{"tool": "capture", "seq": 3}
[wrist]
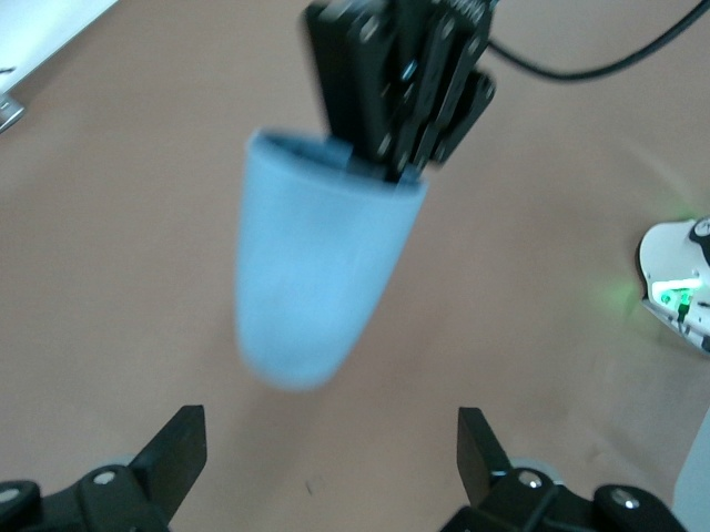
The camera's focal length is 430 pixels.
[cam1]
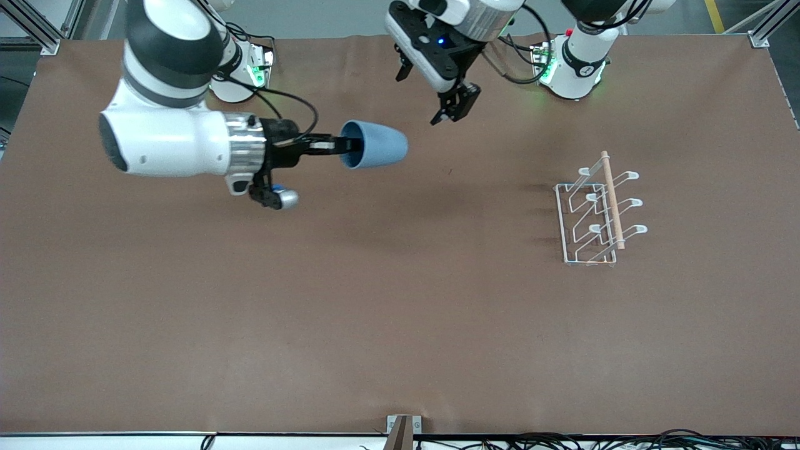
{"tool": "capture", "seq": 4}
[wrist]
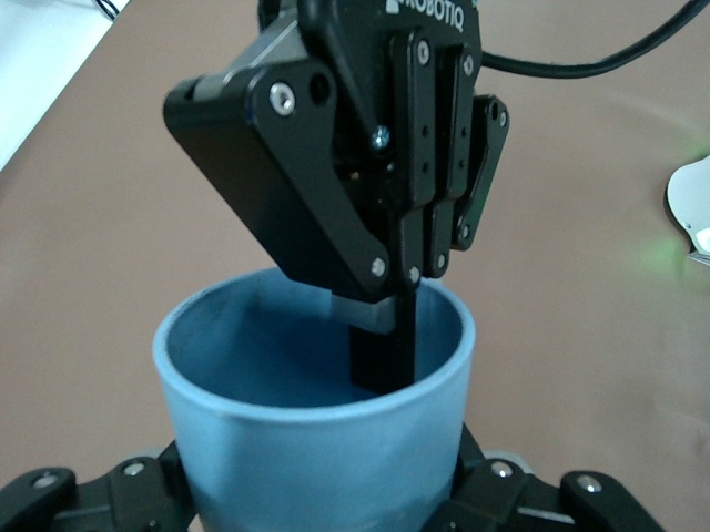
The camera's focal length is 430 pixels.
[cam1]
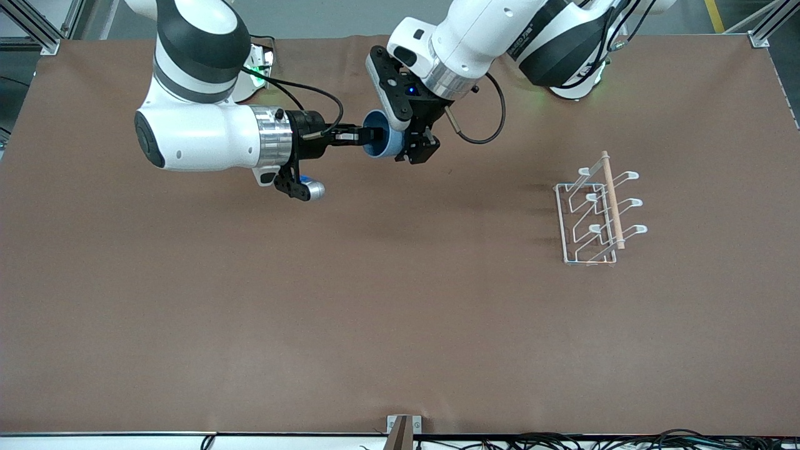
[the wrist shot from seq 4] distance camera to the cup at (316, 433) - 3.3 inches
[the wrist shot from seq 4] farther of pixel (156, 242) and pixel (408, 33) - Pixel (156, 242)
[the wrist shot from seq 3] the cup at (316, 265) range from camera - 9.0 inches
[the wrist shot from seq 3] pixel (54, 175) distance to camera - 23.5 inches
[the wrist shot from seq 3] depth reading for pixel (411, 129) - 9.2 inches
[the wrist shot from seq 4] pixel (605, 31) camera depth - 30.9 inches
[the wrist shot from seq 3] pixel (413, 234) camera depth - 27.2 inches
